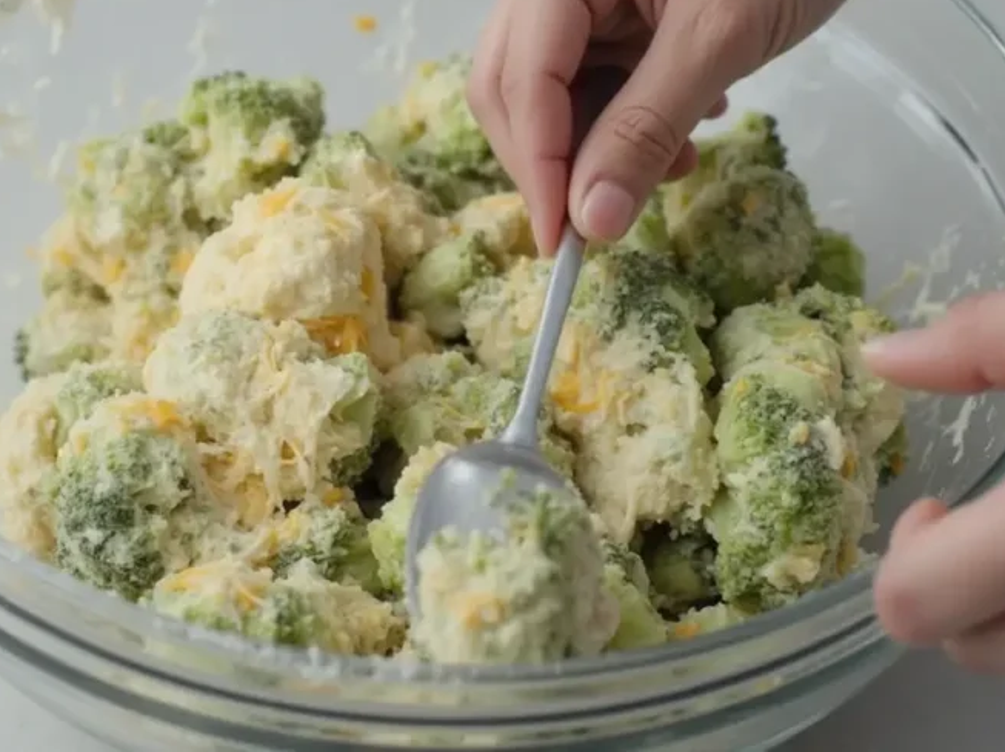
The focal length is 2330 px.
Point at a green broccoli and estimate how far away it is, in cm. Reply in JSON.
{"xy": [280, 608], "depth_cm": 49.9}
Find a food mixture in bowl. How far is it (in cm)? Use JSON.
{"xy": [411, 351], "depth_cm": 59.7}
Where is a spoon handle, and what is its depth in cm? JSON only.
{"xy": [567, 263], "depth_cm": 55.8}
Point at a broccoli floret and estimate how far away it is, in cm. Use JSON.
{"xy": [616, 382], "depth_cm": 56.1}
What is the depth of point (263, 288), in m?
0.563
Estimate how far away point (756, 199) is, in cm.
60.3
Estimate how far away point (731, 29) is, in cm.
55.0
